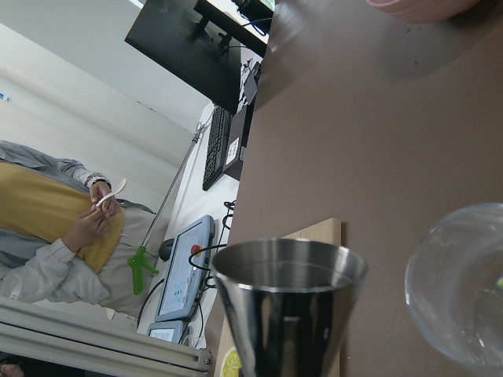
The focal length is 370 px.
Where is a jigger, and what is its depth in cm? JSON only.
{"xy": [288, 292], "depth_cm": 16.5}
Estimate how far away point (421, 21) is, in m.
0.48
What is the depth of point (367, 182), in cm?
49.3
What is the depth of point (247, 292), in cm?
16.9
